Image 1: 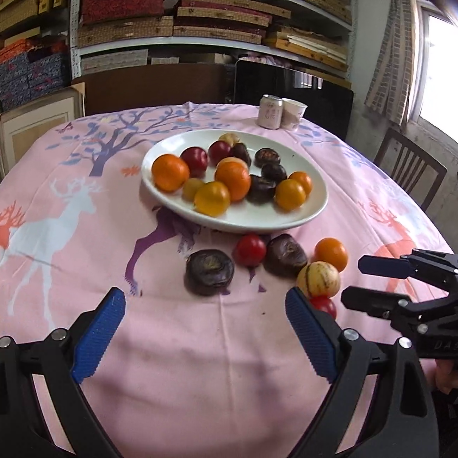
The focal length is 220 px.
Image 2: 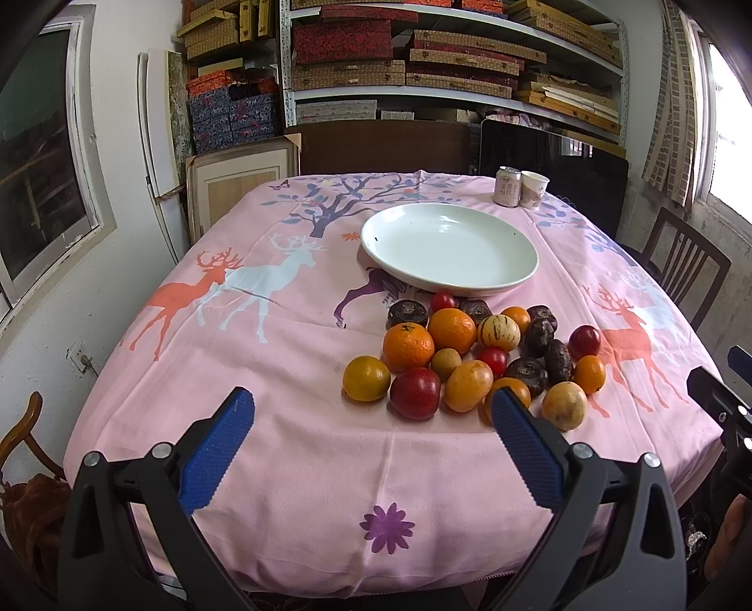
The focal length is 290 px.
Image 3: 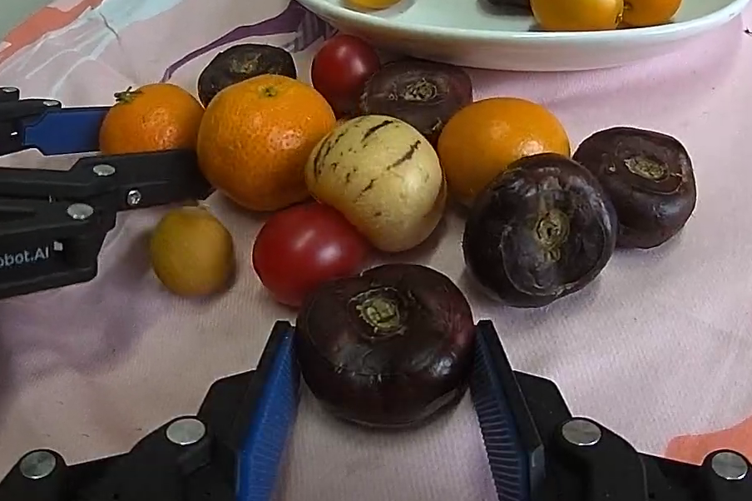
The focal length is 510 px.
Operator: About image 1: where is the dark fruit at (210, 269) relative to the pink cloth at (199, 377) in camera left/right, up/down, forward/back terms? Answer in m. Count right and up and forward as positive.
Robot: 0.009, 0.073, 0.048
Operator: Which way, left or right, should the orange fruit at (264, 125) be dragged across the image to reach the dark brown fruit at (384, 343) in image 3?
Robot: right
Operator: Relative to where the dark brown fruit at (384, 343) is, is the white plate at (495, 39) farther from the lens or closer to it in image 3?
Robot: farther
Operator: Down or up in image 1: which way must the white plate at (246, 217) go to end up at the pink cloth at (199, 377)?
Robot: down
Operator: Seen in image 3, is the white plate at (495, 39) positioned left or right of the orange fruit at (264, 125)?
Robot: right
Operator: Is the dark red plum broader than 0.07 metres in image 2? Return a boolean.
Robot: False
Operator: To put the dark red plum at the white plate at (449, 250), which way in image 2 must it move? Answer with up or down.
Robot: up
